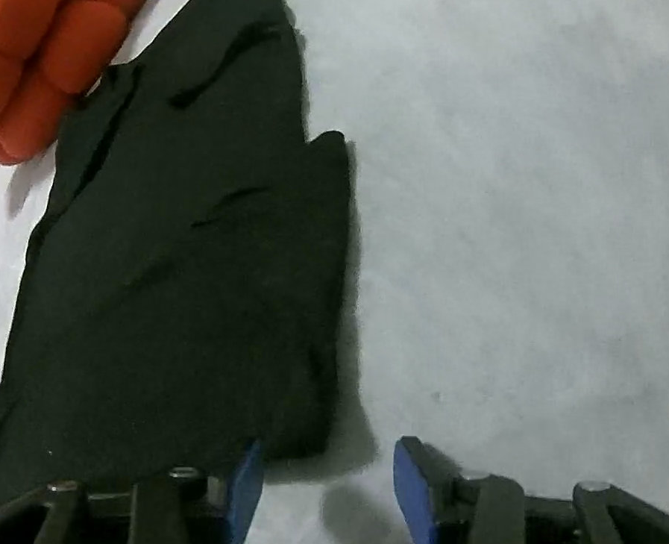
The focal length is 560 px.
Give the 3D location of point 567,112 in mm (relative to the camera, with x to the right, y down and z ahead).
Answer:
(76, -53, 165)

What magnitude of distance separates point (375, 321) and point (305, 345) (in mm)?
28

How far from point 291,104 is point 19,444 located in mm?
305

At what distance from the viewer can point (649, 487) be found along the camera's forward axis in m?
0.107

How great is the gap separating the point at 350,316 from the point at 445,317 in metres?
0.039

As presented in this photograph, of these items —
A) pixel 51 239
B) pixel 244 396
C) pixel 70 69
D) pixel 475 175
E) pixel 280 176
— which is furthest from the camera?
pixel 70 69

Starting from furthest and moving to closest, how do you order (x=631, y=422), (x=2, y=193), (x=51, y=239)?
(x=2, y=193), (x=51, y=239), (x=631, y=422)

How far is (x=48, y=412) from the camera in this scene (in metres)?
0.327

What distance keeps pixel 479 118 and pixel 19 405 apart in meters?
0.381

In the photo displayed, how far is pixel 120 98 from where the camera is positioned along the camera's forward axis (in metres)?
0.501

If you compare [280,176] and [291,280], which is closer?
[291,280]

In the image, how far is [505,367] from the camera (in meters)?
0.147

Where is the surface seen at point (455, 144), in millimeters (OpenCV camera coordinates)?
(43, -46, 194)

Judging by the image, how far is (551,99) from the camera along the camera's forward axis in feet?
0.563

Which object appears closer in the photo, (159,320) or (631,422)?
(631,422)

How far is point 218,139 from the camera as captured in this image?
308 mm

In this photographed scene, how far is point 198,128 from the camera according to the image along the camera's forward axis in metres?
0.338

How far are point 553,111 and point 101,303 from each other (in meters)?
0.288

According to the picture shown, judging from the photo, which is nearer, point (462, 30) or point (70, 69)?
point (462, 30)

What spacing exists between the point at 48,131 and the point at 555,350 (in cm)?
72.0

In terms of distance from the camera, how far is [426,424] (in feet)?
0.513

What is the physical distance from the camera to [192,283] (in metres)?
0.265

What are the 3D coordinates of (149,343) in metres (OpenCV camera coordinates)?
(-0.094, 0.036, 0.270)
